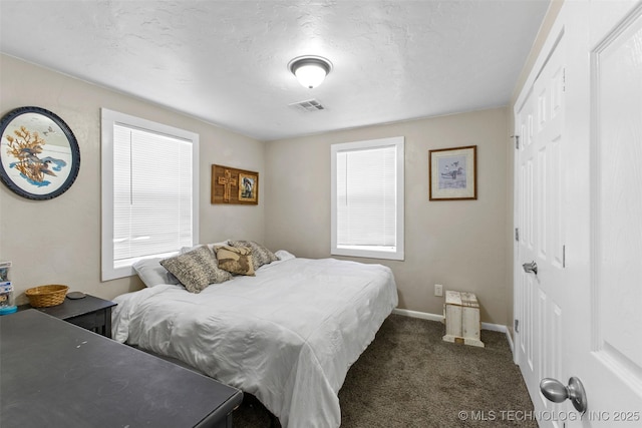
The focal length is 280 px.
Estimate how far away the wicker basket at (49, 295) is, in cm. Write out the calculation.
Edges: (25, 294), (68, 289)
Real span ≈ 31.0 cm
Span in pixels = √((68 − 25)² + (294 − 289)²) = 43 px
Distance from the camera = focal length × real span ÷ span in pixels = 280 × 31.0 ÷ 43 = 201.9 cm
